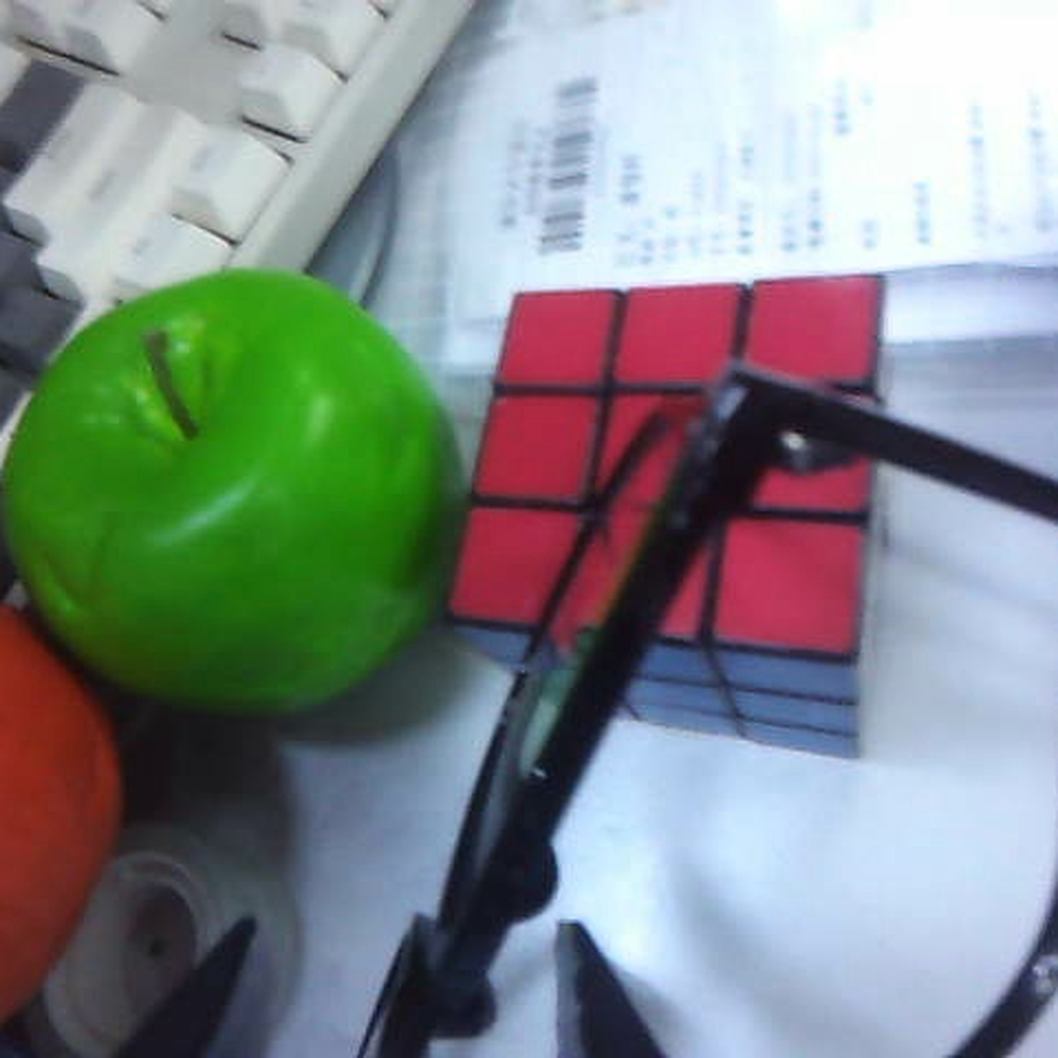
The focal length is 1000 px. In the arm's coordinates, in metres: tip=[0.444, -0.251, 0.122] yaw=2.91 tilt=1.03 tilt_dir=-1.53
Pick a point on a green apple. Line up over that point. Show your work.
Green apple: at (232, 494)
Where the gripper would land: (663, 979)
Gap right in the image ≈ -0.045 m
Gap up in the image ≈ 0.065 m
Image right, in the arm's axes = (cos(yaw), sin(yaw)) = (cos(2.91), sin(2.91)) = (-0.973, 0.230)
Image up, in the arm's axes = (-sin(yaw), cos(yaw)) = (-0.230, -0.973)
Move = gap right * image right + gap up * image up = -0.045 * (-0.973, 0.230) + 0.065 * (-0.230, -0.973) = (0.029, -0.074) m
Target = tip + move = (0.444, -0.251) + (0.029, -0.074) = (0.473, -0.325) m
Length of the move = sqrt(0.029^2 + (-0.074)^2) = 0.079 m
Lined up to begin with (within 0.02 m)? 0.079 >= 0.02, so no
